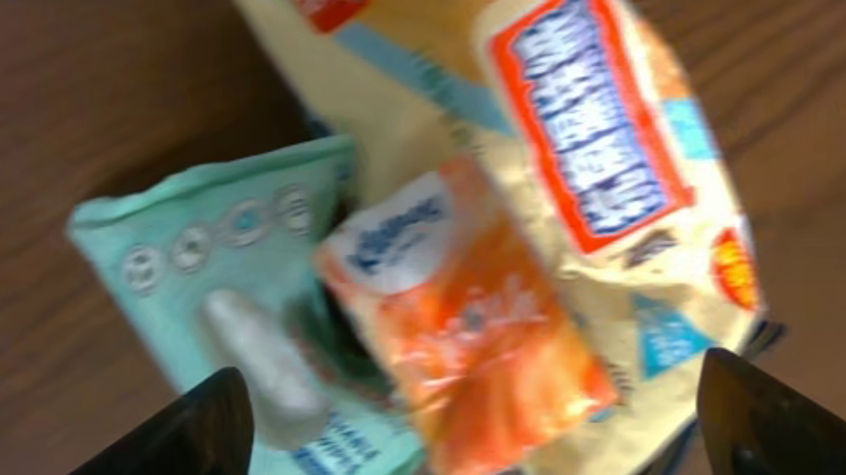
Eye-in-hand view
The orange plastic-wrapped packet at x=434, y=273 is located 4.6 centimetres from the end effector's fingertips.
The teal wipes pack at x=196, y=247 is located 8.9 centimetres from the end effector's fingertips.
